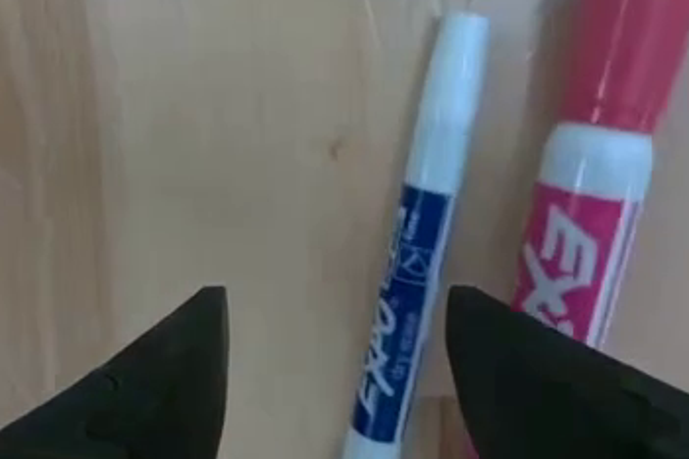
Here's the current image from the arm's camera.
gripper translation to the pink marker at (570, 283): Right: 38 millimetres / up: 5 millimetres / back: 2 millimetres.
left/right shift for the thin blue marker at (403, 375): Right: 13 millimetres.
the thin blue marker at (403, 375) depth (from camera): 116 millimetres.
